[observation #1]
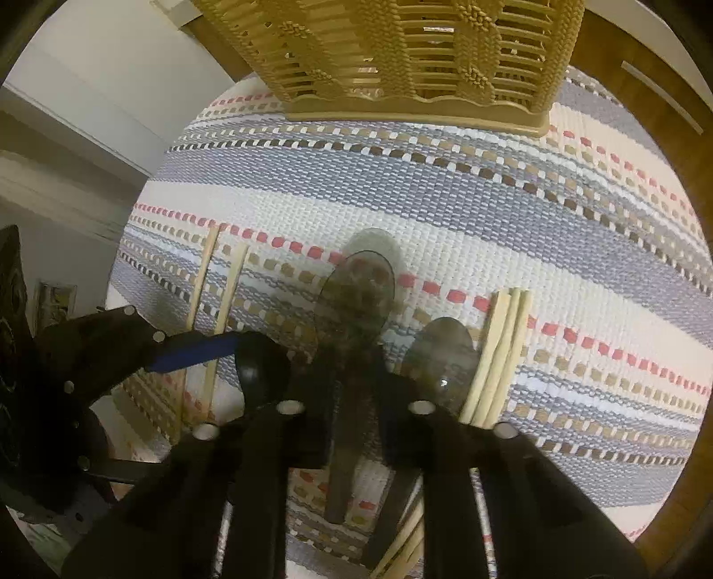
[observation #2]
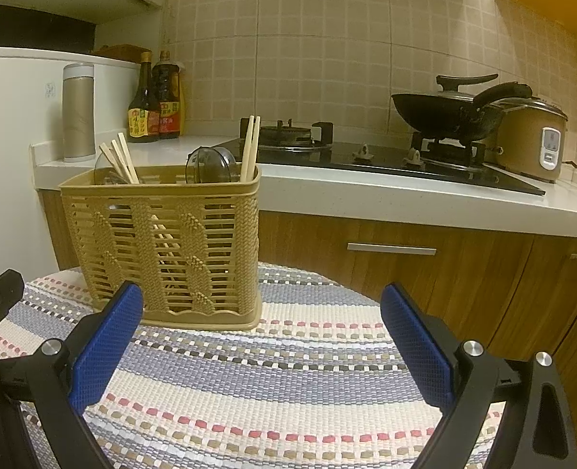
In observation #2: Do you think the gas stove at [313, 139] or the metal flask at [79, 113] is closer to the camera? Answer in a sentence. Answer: Weighing the gas stove at [313, 139] against the metal flask at [79, 113] for camera distance, the nearer is the metal flask.
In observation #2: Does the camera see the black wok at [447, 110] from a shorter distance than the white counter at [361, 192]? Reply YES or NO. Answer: NO
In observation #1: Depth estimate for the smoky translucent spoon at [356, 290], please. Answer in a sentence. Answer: Along the camera's viewing axis, the smoky translucent spoon at [356, 290] is 18.6 centimetres out.
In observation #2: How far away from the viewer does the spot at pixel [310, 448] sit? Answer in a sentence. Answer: From the look of it, the spot at pixel [310, 448] is 15.8 centimetres from the camera.
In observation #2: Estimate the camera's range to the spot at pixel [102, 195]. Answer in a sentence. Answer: The spot at pixel [102, 195] has a depth from the camera of 19.8 centimetres.
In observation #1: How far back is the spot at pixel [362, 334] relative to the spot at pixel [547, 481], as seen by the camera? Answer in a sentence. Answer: The difference in camera distance, the spot at pixel [362, 334] minus the spot at pixel [547, 481], is 13.4 centimetres.
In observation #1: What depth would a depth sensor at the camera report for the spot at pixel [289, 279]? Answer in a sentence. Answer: The distance between the lens and the spot at pixel [289, 279] is 20.2 centimetres.
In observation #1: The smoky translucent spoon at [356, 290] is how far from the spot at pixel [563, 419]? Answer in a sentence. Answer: The smoky translucent spoon at [356, 290] lies at a distance from the spot at pixel [563, 419] of about 17.6 centimetres.
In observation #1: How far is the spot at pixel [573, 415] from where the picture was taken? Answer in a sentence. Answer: From the lens, the spot at pixel [573, 415] is about 13.2 centimetres away.
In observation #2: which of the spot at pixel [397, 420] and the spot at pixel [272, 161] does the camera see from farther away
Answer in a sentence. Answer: Between the spot at pixel [397, 420] and the spot at pixel [272, 161], the more distant from the lens is the spot at pixel [272, 161].
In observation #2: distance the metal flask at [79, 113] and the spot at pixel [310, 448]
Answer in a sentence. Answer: The distance from the metal flask at [79, 113] to the spot at pixel [310, 448] is 60.8 centimetres.
